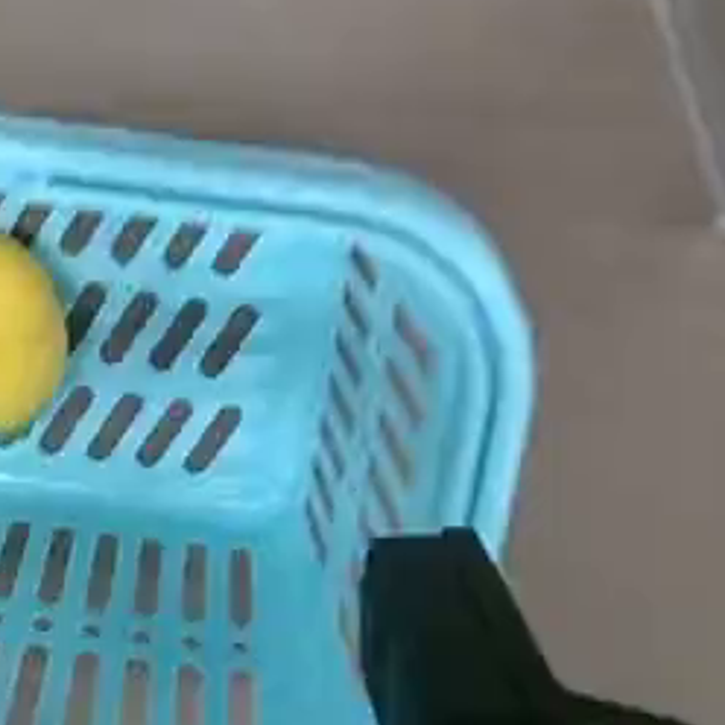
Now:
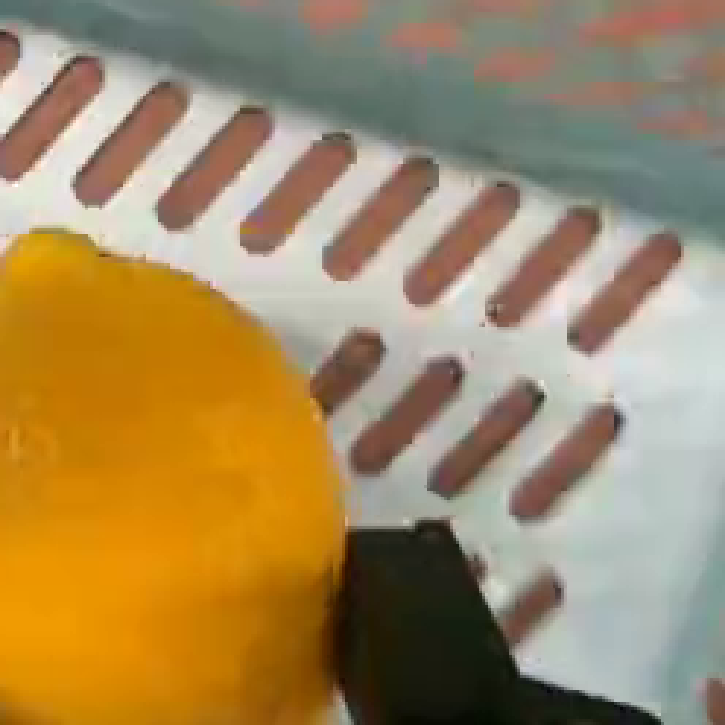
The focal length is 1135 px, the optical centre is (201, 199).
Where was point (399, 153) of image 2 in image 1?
[90, 181]
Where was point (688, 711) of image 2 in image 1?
[308, 474]
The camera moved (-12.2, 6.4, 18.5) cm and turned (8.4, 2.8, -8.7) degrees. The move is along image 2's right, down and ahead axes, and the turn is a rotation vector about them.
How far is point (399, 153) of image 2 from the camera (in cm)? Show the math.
Match in image 1: (90, 181)
Lens distortion: small
Without the rotation = (90, 181) rotated by (-8.4, -2.8, 8.7) degrees = (24, 327)
Disparity in x = 24 − 399 = -375 px
Pixels from centre = 24 − 201 = -177 px
Depth = (focal length × move right − pixels from centre × move ahead) ÷ disparity = (1135 × (-12.2) − (-177) × 18.5) ÷ (-375) = (-13847 − (-3274.5)) ÷ (-375) = -10572.5 ÷ (-375) = 28.2 cm
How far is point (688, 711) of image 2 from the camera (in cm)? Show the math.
Match in image 1: (308, 474)
Lens distortion: small
Without the rotation = (308, 474) rotated by (-8.4, -2.8, 8.7) degrees = (198, 666)
Disparity in x = 198 − 688 = -490 px
Pixels from centre = 198 − 201 = -3 px
Depth = (focal length × move right − pixels from centre × move ahead) ÷ disparity = (1135 × (-12.2) − (-3) × 18.5) ÷ (-490) = (-13847 − (-55.5)) ÷ (-490) = -13791.5 ÷ (-490) = 28.1 cm
